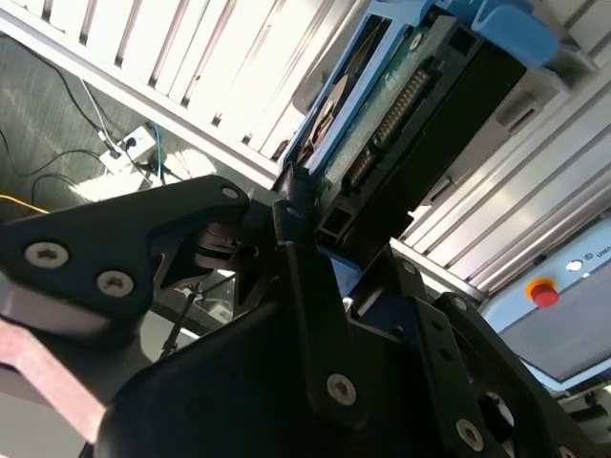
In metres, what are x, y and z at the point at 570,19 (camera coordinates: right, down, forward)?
(0.251, -0.195, 0.352)

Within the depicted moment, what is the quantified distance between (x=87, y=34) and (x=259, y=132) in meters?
0.207

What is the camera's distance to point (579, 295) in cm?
49.1

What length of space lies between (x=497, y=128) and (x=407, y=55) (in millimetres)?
349

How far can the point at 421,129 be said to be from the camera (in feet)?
0.343

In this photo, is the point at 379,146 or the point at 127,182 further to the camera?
the point at 127,182

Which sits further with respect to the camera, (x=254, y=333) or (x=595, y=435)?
(x=595, y=435)

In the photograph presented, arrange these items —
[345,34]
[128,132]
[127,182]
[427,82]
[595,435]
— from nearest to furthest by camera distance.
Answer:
[427,82] → [345,34] → [128,132] → [127,182] → [595,435]

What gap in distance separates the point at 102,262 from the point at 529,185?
0.490m

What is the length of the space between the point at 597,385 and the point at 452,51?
2.198m

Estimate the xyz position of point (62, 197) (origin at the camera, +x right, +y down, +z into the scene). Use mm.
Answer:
(-981, -123, 1527)

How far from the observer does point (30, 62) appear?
1.251m

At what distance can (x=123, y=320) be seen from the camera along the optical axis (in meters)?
0.064

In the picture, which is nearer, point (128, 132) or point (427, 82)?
point (427, 82)

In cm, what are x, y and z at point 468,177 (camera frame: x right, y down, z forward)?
(19.6, -5.9, 44.9)

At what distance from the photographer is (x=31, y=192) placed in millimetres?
1521

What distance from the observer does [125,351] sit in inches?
2.66

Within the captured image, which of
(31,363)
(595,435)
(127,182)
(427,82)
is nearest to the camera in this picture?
(31,363)

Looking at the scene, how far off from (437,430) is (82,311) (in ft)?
0.214

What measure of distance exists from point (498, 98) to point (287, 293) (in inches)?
2.94

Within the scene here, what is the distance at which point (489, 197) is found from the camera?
1.513 feet

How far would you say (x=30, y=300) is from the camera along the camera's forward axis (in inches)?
2.38

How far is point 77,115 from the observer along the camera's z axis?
133.9 cm
